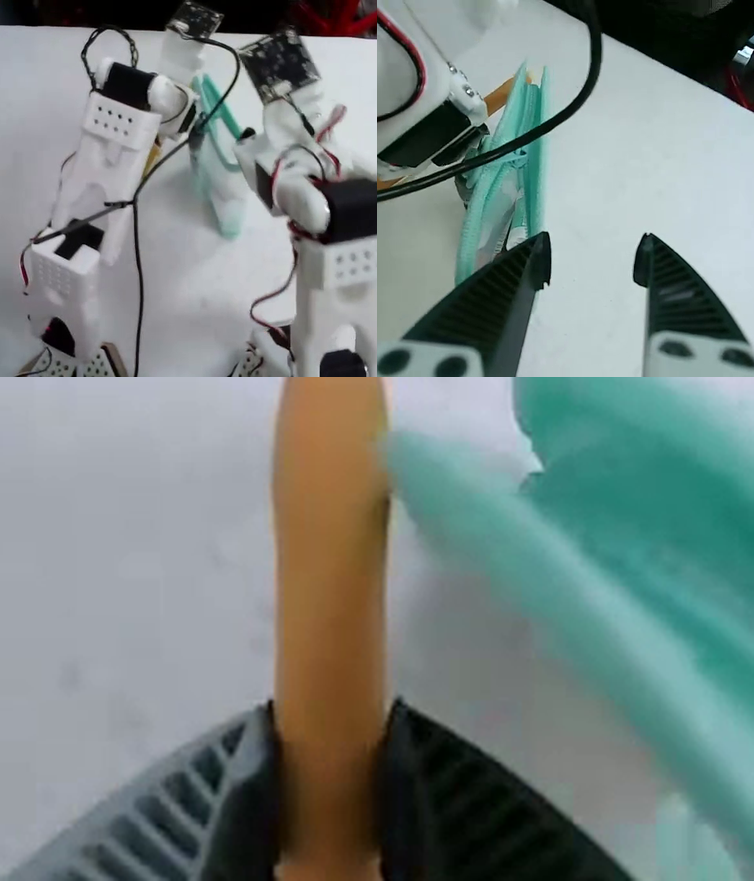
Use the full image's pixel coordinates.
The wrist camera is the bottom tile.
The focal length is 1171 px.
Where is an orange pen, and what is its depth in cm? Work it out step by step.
Position in the image: (329, 509)
Edge pixels: (275, 720), (385, 719)
Apparent span = √((385 − 275)² + (720 − 719)²) = 110 px
Actual span ≈ 1.2 cm
Depth = focal length × actual span / apparent span = 1171 × 1.2 / 110 = 12.8 cm
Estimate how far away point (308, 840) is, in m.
0.13
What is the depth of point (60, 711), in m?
0.26
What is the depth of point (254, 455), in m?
0.26
